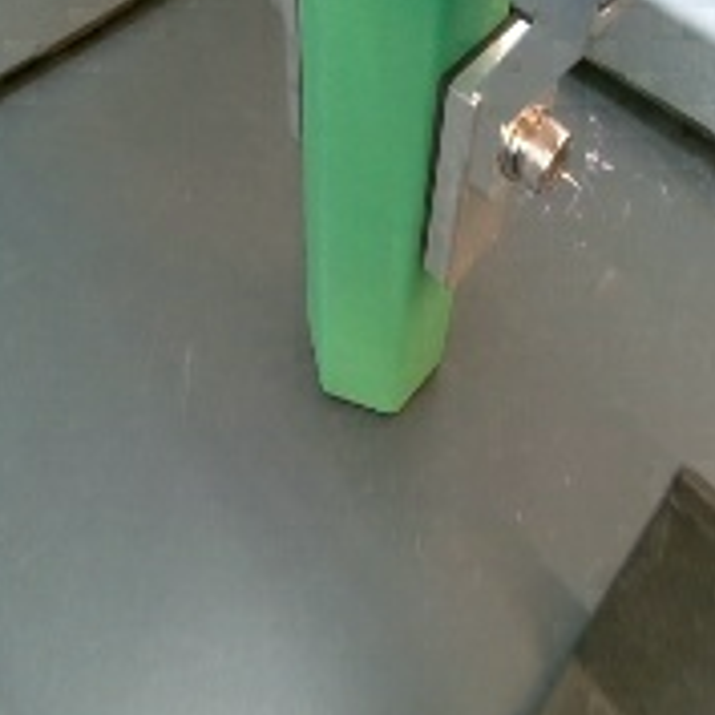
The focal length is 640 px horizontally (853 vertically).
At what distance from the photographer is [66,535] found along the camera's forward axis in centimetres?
16.5

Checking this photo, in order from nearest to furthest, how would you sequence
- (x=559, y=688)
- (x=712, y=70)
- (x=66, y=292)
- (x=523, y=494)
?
(x=559, y=688), (x=523, y=494), (x=66, y=292), (x=712, y=70)

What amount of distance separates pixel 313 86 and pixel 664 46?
0.16m

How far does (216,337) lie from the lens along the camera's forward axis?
0.633ft

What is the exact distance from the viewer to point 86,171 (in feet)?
0.74

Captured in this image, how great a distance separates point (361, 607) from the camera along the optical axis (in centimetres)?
15.7

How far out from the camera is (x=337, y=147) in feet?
0.43

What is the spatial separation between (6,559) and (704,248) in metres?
0.22

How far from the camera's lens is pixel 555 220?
0.708ft

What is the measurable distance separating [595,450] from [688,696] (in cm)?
5.5

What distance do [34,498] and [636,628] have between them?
0.491 feet

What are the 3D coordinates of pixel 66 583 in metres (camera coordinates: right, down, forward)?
(-0.073, 0.042, 0.159)

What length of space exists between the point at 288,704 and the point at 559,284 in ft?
0.41

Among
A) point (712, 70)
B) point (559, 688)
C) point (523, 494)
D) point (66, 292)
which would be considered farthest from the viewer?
point (712, 70)

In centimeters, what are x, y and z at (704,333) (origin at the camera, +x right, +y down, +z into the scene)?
(10.7, -0.6, 19.5)

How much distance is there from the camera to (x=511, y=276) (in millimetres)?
204

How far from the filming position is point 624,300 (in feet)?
0.66

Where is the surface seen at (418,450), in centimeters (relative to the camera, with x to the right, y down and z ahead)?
(1.7, 1.9, 17.6)

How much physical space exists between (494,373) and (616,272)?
53 millimetres

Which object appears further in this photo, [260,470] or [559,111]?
[559,111]

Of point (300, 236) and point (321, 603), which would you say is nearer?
point (321, 603)

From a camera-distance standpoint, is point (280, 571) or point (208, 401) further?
point (208, 401)

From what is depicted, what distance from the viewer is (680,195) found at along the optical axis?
0.726 ft
